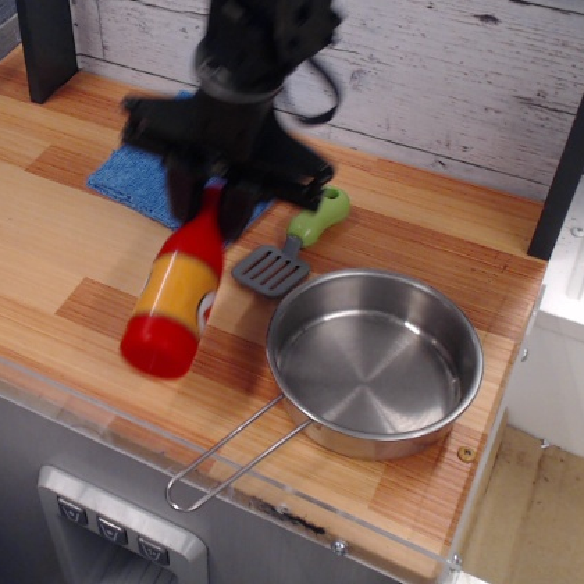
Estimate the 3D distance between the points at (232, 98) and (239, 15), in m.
0.036
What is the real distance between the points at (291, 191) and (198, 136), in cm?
5.3
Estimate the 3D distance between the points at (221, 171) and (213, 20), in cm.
9.0
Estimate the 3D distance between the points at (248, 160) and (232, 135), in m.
0.016
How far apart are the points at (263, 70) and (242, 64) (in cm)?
1.0
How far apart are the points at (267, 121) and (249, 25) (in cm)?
8.3
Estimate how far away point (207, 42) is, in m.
0.347
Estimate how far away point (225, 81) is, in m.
0.349
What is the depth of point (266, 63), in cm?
34.1
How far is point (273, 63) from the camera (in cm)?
34.5
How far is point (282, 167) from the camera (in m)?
0.386
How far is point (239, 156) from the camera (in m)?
0.386
